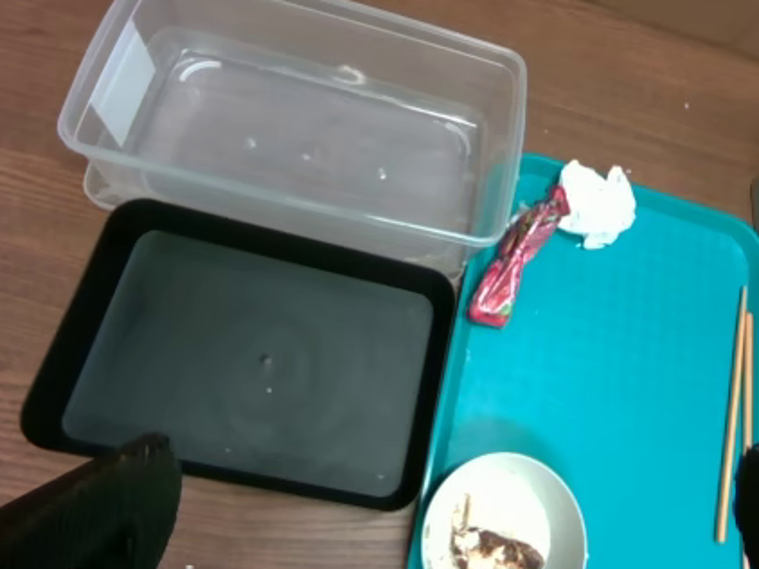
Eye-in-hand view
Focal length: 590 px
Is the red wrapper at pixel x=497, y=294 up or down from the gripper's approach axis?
Shift down.
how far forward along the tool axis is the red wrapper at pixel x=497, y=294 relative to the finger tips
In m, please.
Close to 0.364 m.
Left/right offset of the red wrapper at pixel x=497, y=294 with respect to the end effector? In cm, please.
3.2 cm to the right or so.
